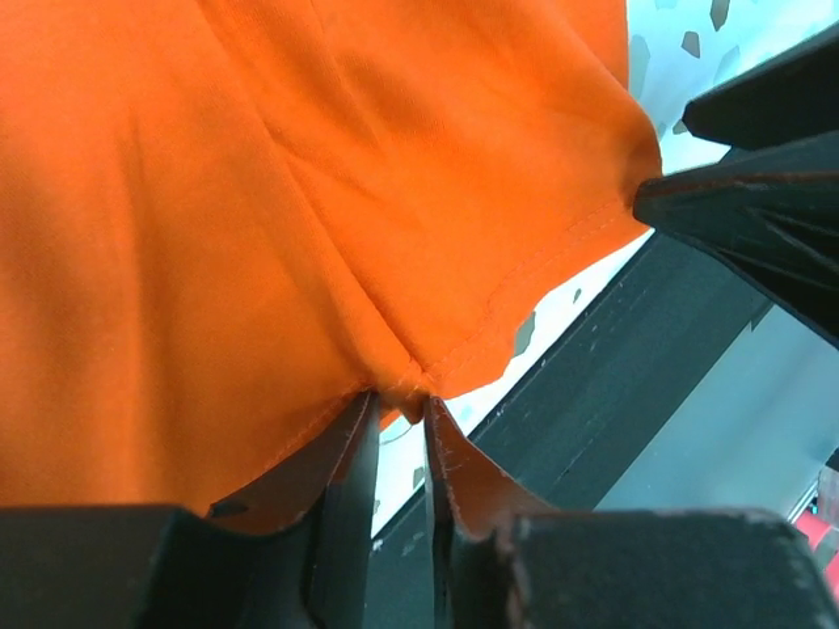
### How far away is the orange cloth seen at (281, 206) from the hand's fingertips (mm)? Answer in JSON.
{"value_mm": 66}

